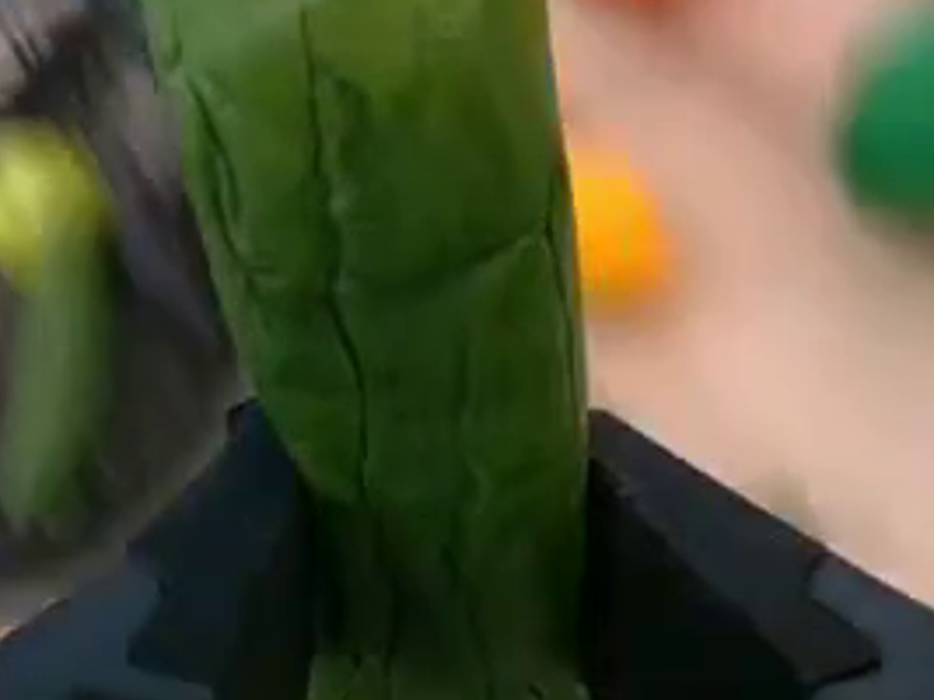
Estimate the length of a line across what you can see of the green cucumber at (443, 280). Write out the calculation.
Physical size ≈ 2.6 cm
Edges: (225, 312), (575, 262)
Apparent size = sqrt((575 - 225)^2 + (312 - 262)^2) = 354 px
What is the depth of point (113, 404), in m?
0.552
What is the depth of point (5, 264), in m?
0.601
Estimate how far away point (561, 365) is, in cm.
8.4
